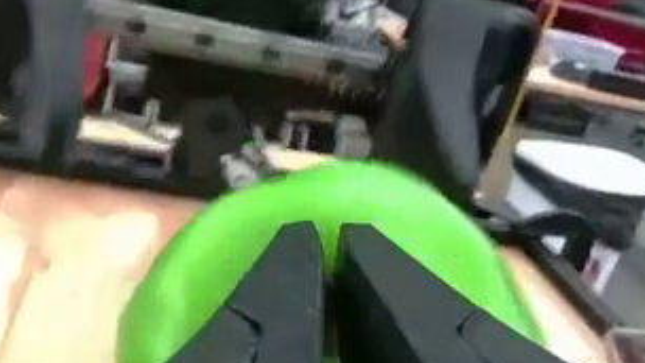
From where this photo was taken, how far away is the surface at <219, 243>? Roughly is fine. Roughly 0.11 metres.
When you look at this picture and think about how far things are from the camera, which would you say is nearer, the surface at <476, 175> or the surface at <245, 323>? The surface at <245, 323>.
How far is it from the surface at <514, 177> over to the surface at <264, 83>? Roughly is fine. Roughly 1.97 metres.
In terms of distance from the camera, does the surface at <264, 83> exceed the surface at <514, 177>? Nope.
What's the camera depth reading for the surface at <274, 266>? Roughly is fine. Roughly 0.09 metres.
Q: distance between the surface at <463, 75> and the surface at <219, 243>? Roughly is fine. Roughly 0.09 metres.
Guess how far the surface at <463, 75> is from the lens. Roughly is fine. Roughly 0.18 metres.
